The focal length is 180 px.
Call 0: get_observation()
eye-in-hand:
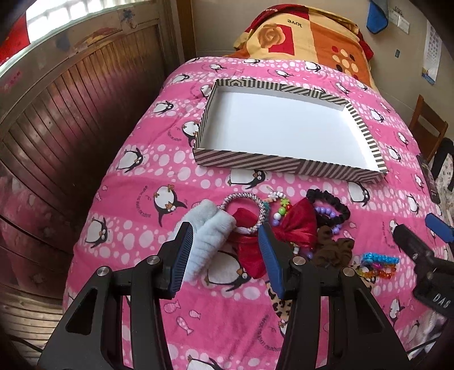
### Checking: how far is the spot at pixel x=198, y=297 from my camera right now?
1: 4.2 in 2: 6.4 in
2

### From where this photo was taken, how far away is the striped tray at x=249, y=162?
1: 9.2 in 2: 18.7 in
1

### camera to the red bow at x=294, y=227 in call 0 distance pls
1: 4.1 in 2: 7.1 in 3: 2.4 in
2

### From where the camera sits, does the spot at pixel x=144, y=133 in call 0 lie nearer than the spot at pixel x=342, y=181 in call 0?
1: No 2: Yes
1

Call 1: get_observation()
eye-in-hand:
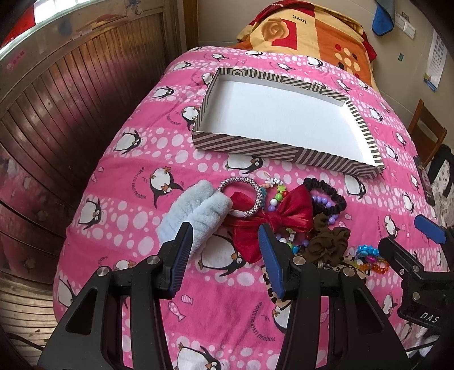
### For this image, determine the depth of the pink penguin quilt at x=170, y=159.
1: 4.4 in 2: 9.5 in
2

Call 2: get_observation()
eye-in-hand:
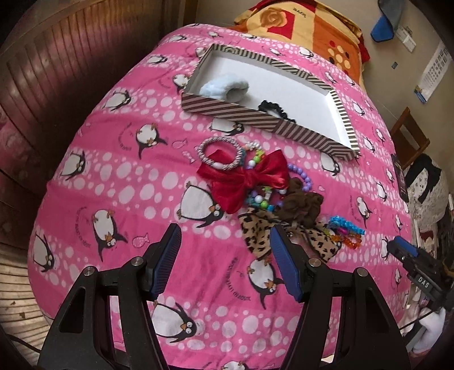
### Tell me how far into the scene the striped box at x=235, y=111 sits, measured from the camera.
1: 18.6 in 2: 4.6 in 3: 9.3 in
3

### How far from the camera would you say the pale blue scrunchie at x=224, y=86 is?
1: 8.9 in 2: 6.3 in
1

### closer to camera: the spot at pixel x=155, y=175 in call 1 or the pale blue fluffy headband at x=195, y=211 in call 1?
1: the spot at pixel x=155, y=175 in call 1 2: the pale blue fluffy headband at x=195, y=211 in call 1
2

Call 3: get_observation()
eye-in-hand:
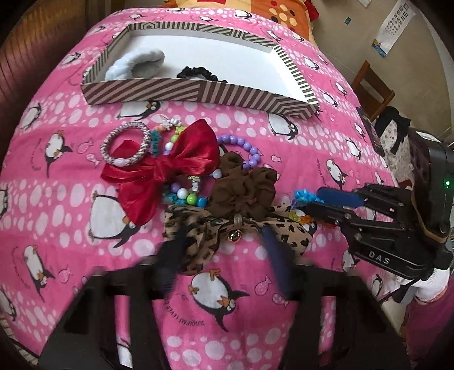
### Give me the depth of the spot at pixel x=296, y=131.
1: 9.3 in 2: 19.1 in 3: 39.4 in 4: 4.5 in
1

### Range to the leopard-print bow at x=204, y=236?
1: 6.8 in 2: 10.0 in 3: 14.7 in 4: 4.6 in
4

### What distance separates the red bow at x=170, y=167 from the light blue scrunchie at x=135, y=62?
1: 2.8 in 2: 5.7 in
2

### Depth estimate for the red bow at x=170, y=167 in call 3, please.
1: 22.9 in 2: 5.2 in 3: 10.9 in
2

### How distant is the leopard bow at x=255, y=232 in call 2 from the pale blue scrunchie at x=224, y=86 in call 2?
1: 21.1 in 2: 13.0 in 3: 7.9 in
3

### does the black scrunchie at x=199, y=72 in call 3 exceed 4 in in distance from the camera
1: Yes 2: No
1

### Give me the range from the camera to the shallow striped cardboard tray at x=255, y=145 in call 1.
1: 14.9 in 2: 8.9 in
2

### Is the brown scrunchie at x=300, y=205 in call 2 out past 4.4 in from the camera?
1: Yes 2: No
1

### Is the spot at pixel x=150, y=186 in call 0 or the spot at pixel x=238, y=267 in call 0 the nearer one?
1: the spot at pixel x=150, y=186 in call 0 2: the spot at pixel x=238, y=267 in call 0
2

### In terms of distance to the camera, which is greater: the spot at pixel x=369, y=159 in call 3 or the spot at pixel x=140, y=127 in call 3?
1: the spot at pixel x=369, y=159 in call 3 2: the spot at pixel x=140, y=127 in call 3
1

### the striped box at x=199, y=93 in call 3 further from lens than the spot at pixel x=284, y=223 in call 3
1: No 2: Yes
2

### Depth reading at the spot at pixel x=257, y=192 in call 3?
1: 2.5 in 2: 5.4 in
2

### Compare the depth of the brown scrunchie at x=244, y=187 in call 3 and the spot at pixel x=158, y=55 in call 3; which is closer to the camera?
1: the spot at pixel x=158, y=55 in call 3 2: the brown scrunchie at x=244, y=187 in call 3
2

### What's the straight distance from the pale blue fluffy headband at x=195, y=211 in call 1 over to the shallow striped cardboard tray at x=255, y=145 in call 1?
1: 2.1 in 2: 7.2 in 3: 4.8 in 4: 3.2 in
3

